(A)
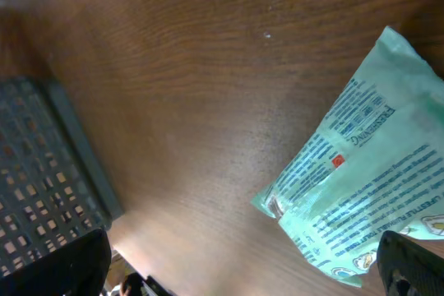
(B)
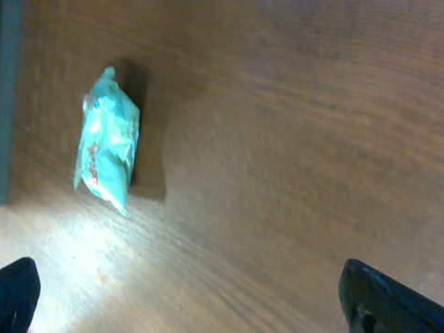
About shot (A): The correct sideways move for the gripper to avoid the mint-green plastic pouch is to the left.
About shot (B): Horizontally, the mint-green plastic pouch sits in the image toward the left.
